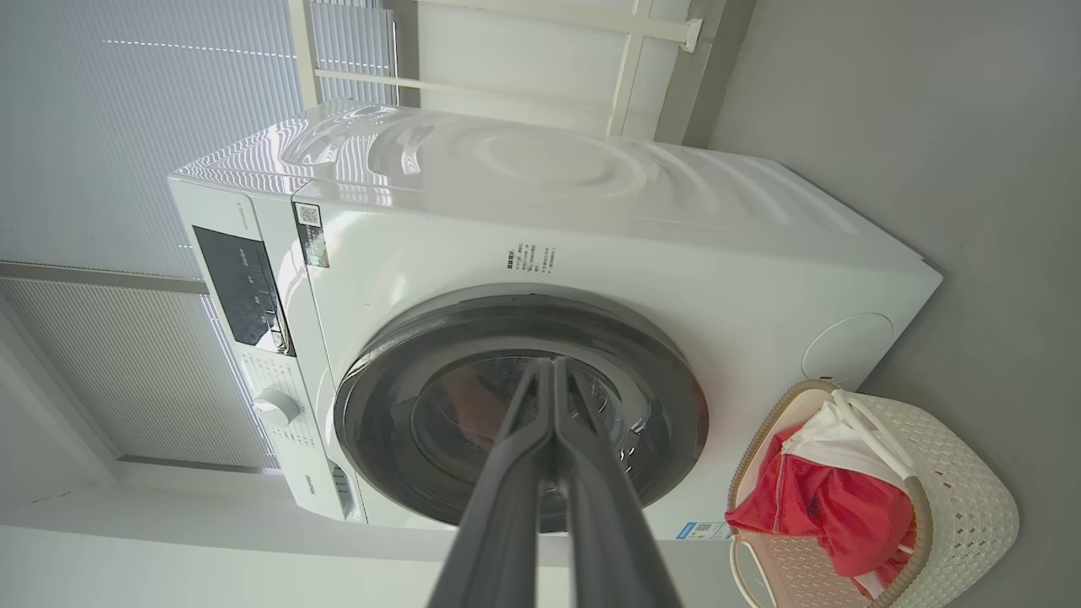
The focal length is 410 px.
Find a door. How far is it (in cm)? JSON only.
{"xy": [520, 320], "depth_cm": 39.5}
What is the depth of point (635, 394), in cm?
49.3
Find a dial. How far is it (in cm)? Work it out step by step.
Location: (274, 406)
Endpoints: (261, 393), (289, 423)
Span in pixels = √((289 − 261)² + (423 − 393)²) = 41 px
True span ≈ 5.1 cm
Depth = focal length × true span / span in pixels = 410 × 5.1 / 41 = 51.0 cm
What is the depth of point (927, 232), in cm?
47.6
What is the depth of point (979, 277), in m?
0.415
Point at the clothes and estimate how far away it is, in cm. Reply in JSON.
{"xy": [824, 503], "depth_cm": 43.7}
